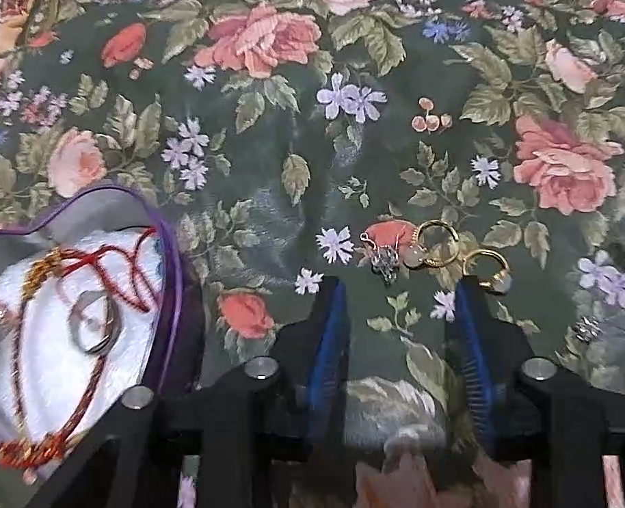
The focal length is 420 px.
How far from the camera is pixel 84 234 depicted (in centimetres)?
13.5

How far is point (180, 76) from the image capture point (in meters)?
0.174

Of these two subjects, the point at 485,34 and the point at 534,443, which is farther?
the point at 485,34

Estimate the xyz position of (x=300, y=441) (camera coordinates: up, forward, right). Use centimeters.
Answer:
(-3.6, 7.6, -0.4)

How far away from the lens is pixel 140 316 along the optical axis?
0.395 ft

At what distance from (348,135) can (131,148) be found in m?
0.097

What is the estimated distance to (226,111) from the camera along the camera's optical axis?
16.9 centimetres

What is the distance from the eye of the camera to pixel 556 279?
0.486 ft

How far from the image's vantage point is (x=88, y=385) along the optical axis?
0.365 ft

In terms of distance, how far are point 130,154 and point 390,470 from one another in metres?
0.160

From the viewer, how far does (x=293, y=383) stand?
0.086m

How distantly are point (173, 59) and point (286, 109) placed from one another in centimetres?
6.7

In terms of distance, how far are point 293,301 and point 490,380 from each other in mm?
83

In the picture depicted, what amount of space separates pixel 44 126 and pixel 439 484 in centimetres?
23.6

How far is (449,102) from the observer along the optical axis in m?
0.172

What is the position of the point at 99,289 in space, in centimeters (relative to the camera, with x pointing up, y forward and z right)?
(-1.4, 12.6, -7.1)

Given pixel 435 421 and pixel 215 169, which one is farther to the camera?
pixel 215 169

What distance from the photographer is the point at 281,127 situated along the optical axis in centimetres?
16.6

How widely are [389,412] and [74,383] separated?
0.330ft

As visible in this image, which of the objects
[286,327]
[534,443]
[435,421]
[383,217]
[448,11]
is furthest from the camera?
[448,11]

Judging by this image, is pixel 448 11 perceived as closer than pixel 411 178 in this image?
No

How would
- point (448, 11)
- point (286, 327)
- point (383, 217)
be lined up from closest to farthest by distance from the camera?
point (286, 327) → point (383, 217) → point (448, 11)

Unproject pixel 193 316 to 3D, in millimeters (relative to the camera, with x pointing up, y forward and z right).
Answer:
(-21, 135, -40)
